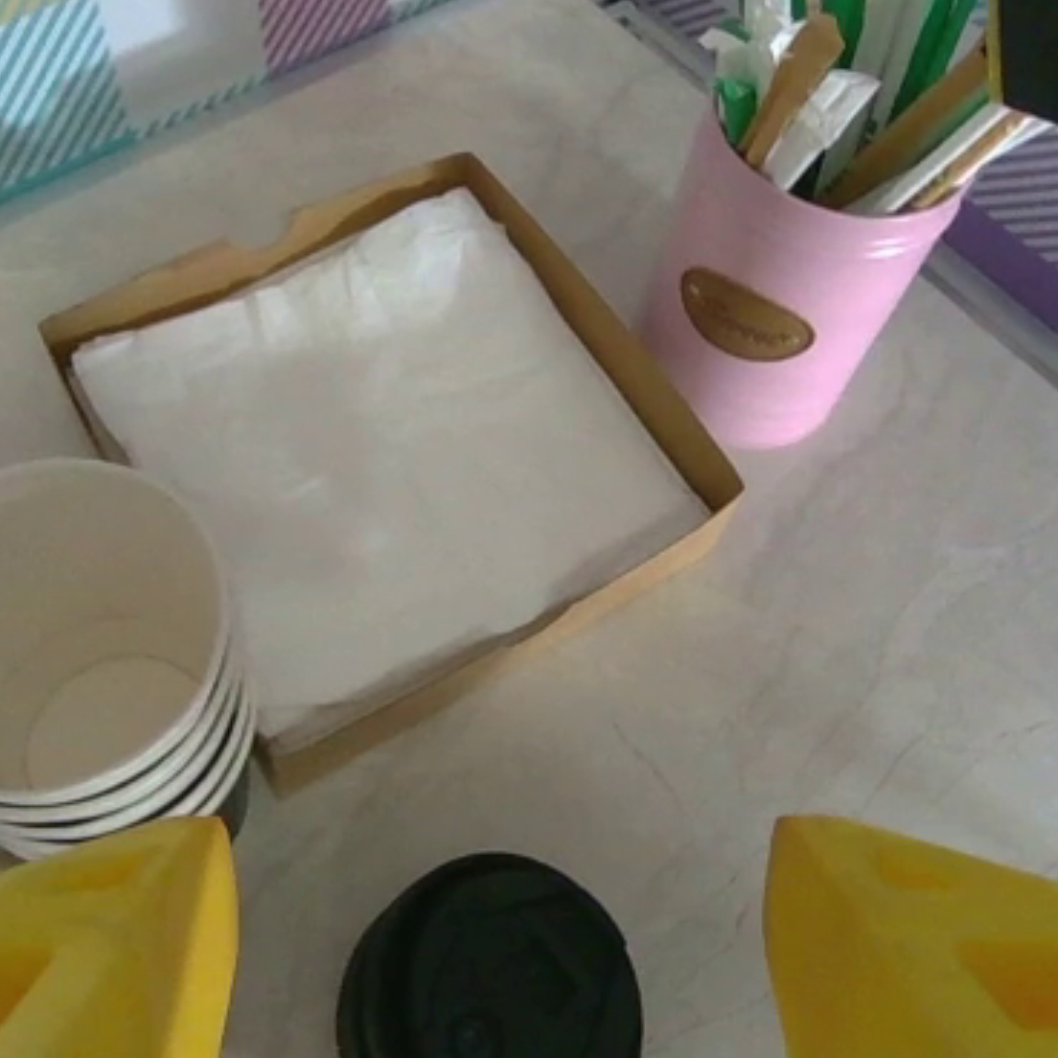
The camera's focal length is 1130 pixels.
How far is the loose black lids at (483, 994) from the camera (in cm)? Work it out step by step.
Real span ≈ 9.3 cm
Opposite edges: (340, 994), (639, 994)
Apparent span = 639 - 340 = 299 px
Depth = focal length * real span / apparent span = 1130 * 9.3 / 299 = 35.1 cm
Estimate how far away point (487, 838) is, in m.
0.424
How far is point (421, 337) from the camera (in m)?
0.503
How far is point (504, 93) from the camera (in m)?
0.636
